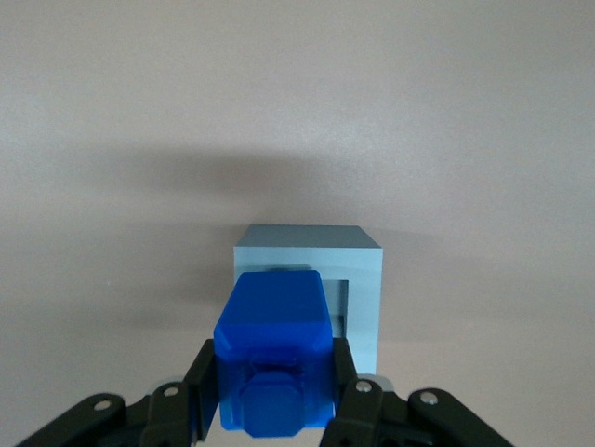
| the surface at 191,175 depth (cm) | 28.7 |
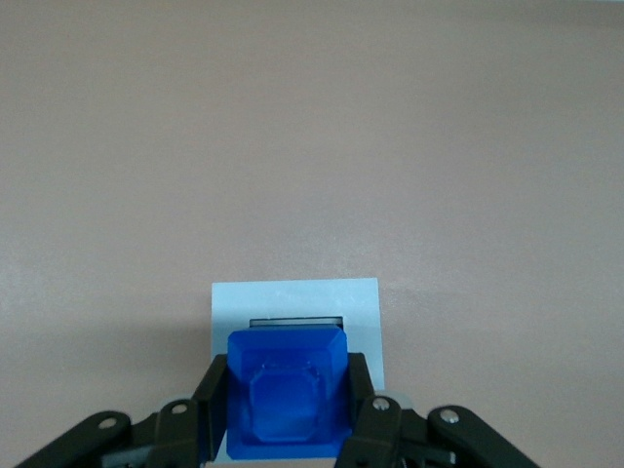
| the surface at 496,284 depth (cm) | 29.3 |
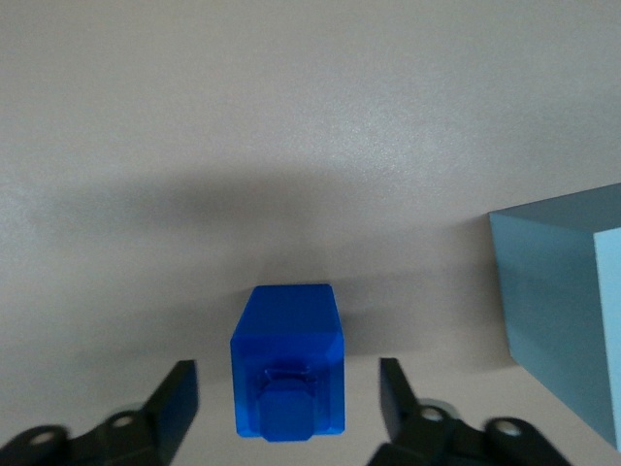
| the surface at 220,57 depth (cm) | 19.7 |
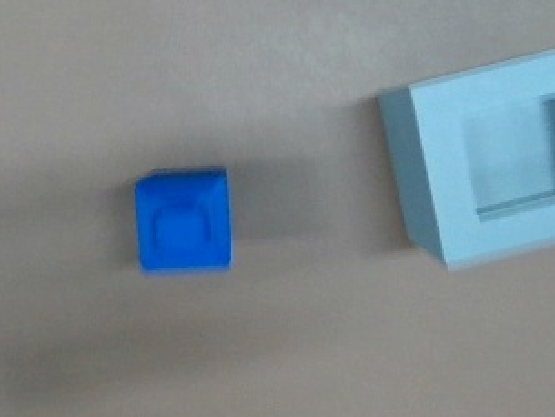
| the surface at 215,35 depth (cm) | 39.9 |
